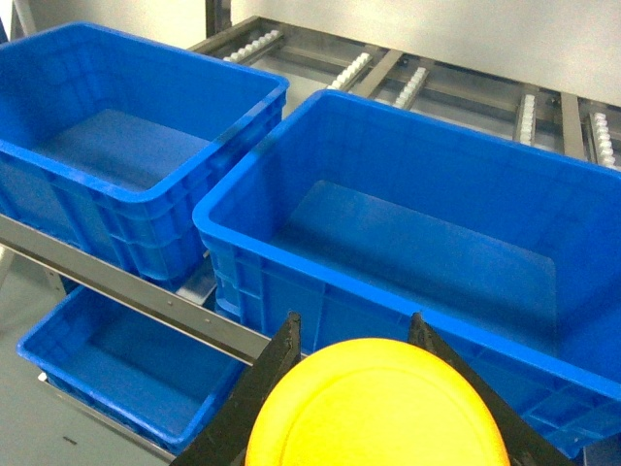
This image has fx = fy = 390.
Checking the spot at pixel [500, 225] against the yellow button at pixel [379, 414], the farther from the camera turns out to be the spot at pixel [500, 225].
The distance from the camera to the spot at pixel [452, 208] is fifty-nine centimetres.
The camera depth at the spot at pixel [556, 183] is fifty centimetres.
